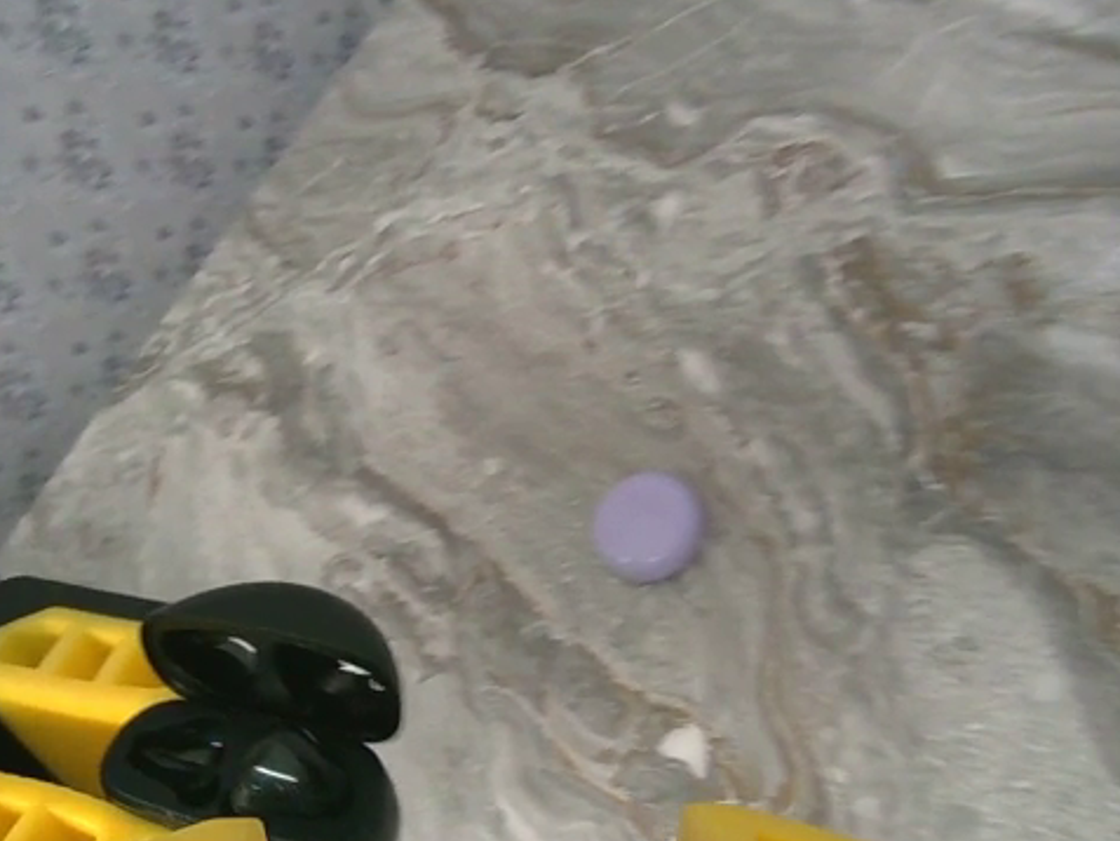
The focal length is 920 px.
If you read the image row by row starting at the top edge, which of the lilac round disc or the case lid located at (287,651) comes up first?
A: the case lid
B: the lilac round disc
B: the lilac round disc
A crop window starts centred on the image; to bring it closer to the case lid, should it slide left or right?
A: left
B: right
A: left
Listing them right to left as the camera sees them, which should I name first, the case lid or the lilac round disc?
A: the case lid
B: the lilac round disc
B: the lilac round disc
Does the case lid fail to be farther from the camera than the lilac round disc?
A: no
B: yes
B: yes
